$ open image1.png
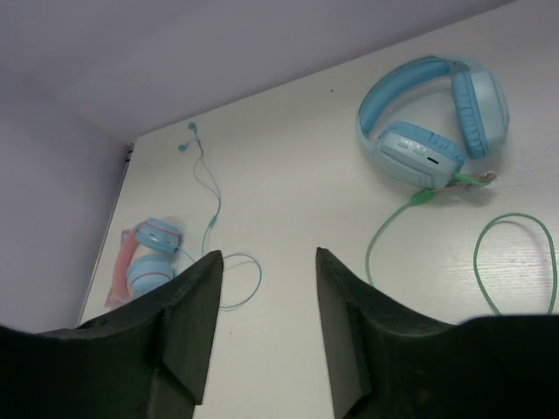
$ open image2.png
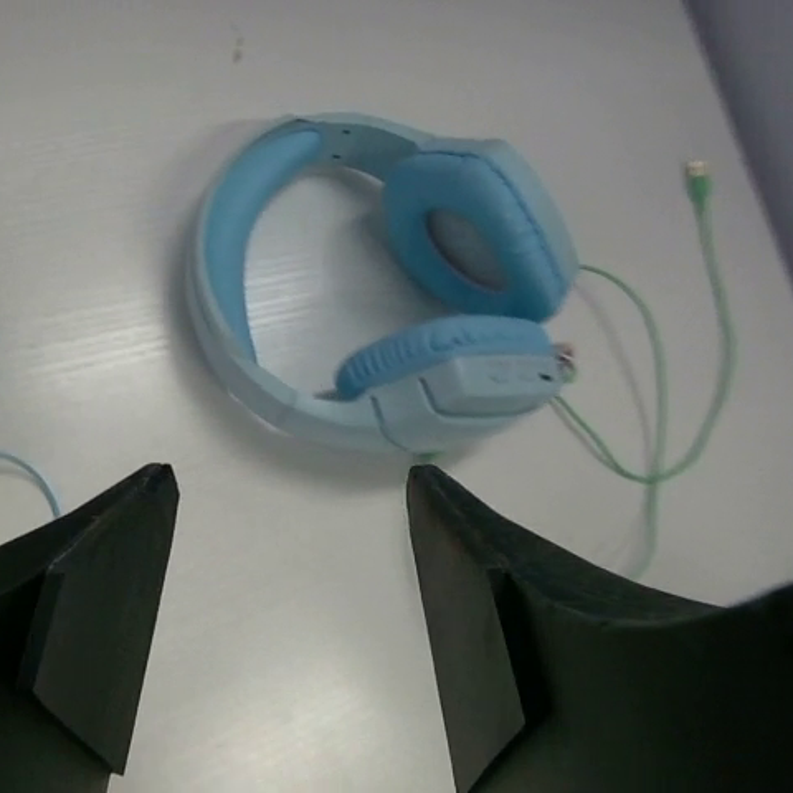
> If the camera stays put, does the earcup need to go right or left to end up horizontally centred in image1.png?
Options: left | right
left
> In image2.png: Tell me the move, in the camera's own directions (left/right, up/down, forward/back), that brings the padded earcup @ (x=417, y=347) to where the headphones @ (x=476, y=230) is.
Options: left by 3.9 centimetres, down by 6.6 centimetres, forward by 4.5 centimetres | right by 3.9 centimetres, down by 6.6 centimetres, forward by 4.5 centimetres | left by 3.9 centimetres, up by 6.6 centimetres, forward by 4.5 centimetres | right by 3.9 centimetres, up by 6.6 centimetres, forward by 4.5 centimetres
right by 3.9 centimetres, up by 6.6 centimetres, forward by 4.5 centimetres
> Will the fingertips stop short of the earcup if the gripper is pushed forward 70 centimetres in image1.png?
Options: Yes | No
No
